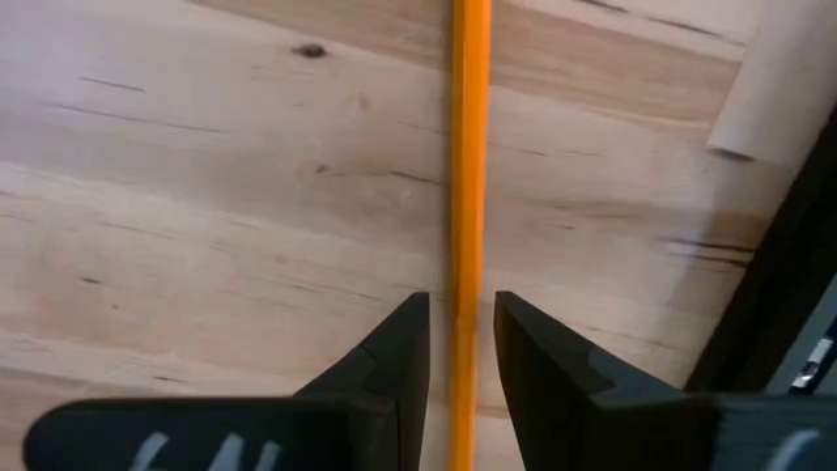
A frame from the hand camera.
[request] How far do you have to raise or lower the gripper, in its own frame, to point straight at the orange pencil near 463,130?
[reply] Move the gripper 1.7 inches up.
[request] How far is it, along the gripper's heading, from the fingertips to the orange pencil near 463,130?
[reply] Roughly 0.3 inches ahead of the tips.
